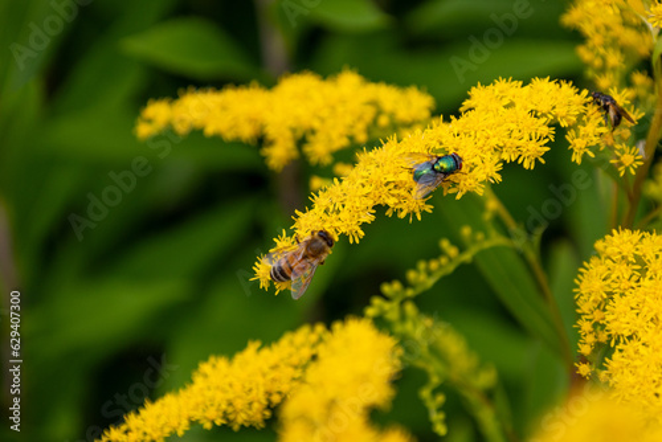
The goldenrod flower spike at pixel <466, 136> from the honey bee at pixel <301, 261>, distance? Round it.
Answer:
Around 0.04 metres.
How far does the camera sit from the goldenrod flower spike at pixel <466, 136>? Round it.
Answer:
Around 0.19 metres.
